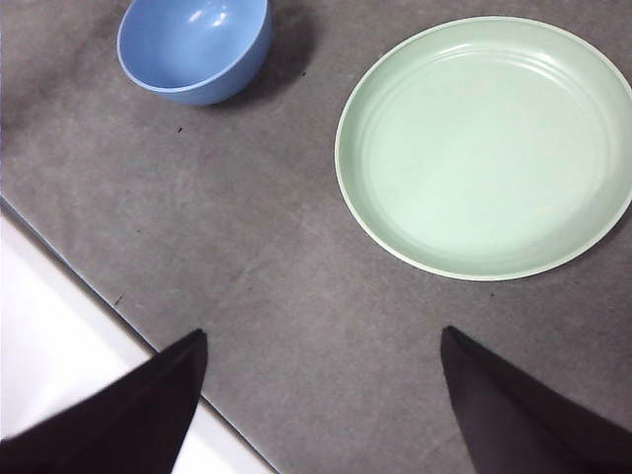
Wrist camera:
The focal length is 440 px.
Between the plate near x=486, y=146 and the bowl near x=196, y=46, the one that lies farther from the camera is the bowl.
From the plate near x=486, y=146 to the bowl near x=196, y=46 it is 11.1 inches.
The direct distance between point x=28, y=438 and point x=461, y=301 works out to 10.6 inches.
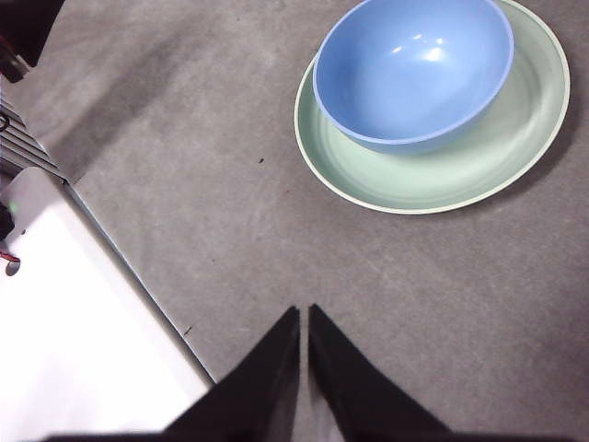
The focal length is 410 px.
From point x=375, y=208 to the bowl near x=414, y=75 it is 5.0 inches.
The direct distance between point x=250, y=239 and point x=420, y=100 works out to 7.1 inches.
